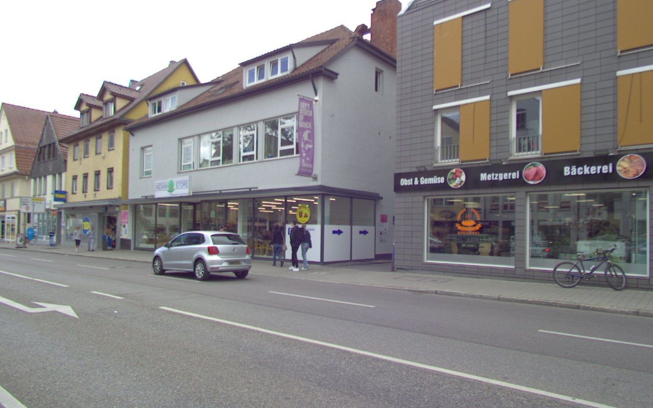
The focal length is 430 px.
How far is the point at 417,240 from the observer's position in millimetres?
14766

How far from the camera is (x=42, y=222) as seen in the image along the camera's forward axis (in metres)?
40.0

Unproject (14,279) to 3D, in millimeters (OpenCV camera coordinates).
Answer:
(-8673, 2053, 11841)

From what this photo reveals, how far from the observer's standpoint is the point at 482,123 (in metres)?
13.5

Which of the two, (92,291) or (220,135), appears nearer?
(92,291)

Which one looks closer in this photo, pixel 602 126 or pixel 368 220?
pixel 602 126

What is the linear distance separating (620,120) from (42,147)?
4487cm

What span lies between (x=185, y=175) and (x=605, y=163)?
2011cm

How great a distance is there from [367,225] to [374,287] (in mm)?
9378

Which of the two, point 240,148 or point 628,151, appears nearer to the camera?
point 628,151

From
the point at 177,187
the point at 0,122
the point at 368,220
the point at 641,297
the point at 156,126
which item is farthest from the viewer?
the point at 0,122

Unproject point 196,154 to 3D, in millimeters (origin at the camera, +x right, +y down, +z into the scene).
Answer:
(-7231, -2692, 24079)

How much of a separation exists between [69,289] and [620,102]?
46.4 ft

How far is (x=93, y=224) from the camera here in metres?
32.4

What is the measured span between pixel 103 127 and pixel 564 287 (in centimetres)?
3157

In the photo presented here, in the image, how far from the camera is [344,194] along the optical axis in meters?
19.3

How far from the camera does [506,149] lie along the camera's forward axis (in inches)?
513

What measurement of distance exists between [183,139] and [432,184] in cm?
1617

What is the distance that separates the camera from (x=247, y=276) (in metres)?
13.6

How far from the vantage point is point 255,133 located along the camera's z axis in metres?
21.1

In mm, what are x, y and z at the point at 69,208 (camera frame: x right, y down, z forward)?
(-21291, 400, 35510)

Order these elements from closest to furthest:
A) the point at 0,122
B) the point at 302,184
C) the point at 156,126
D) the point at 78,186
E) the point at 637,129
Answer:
the point at 637,129 < the point at 302,184 < the point at 156,126 < the point at 78,186 < the point at 0,122

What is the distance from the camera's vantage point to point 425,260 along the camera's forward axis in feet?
48.1
